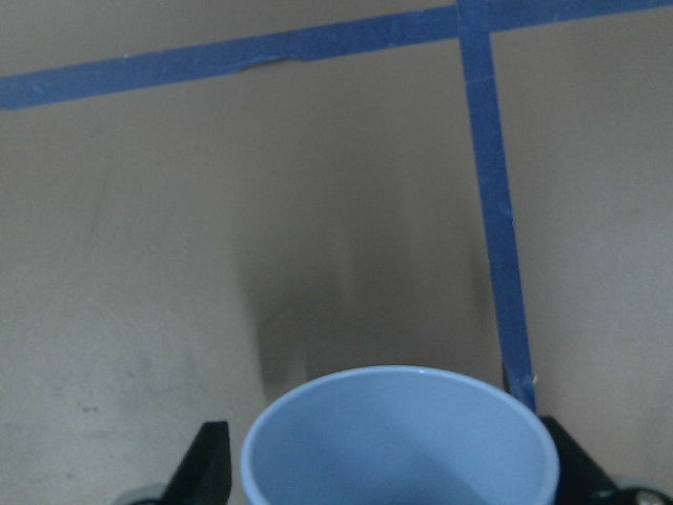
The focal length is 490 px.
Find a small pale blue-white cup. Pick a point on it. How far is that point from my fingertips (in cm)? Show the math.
Where the fingertips would meet: pixel (374, 429), depth ≈ 16.0 cm
Small pale blue-white cup: pixel (374, 436), depth ≈ 15.6 cm
Ahead = object depth − fingertip depth = 15.6 − 16.0 = -0.4 cm
Right of the fingertips ≈ 0.0 cm
Down from the fingertips ≈ 0.0 cm
Distance = √(ahead² + right² + down²) = √((-0.4)² + 0.0² + 0.0²) = 0.4 cm
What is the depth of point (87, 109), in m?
0.15
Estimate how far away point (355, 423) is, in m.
0.15
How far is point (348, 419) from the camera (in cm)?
15.5
